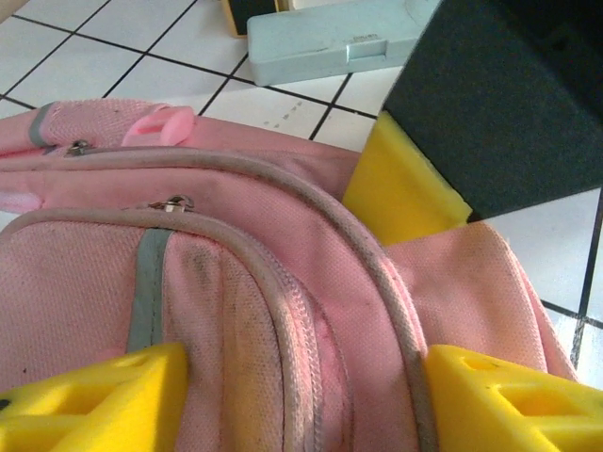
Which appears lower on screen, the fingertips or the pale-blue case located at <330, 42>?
The fingertips

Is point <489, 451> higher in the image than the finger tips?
No

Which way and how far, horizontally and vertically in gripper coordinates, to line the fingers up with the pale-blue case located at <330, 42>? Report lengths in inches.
0.9 in to the right; 2.9 in up

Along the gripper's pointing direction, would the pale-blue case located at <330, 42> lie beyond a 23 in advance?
No

